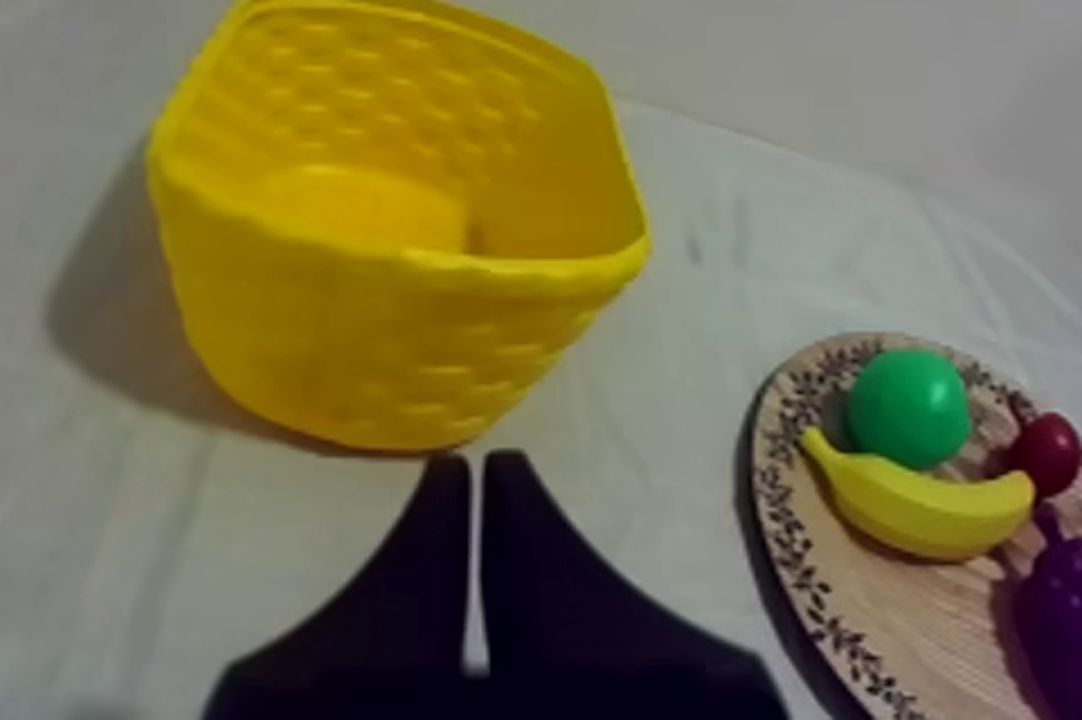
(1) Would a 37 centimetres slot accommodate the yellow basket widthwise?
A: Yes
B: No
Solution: A
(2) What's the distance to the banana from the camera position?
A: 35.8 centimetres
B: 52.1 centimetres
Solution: A
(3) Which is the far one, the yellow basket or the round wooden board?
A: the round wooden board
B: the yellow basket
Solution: A
